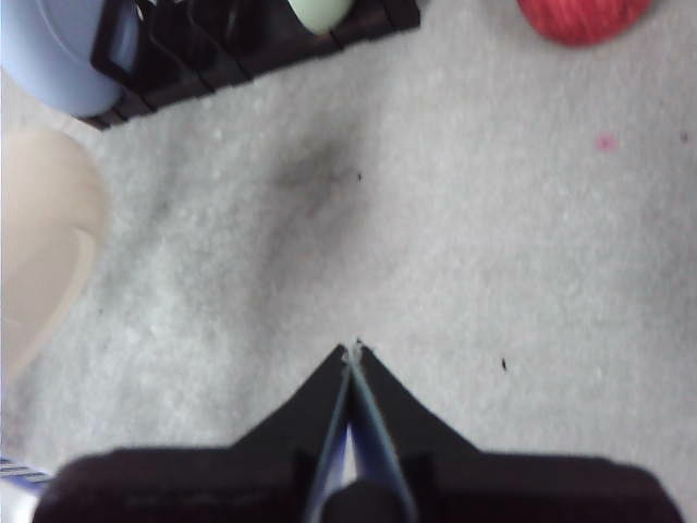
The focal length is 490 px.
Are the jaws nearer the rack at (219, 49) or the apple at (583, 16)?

the apple

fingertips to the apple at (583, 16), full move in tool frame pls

right by 4.6 inches, up by 3.8 inches, forward by 7.1 inches

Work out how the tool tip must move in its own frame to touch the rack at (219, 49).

left by 4.7 inches, up by 3.4 inches, forward by 14.2 inches

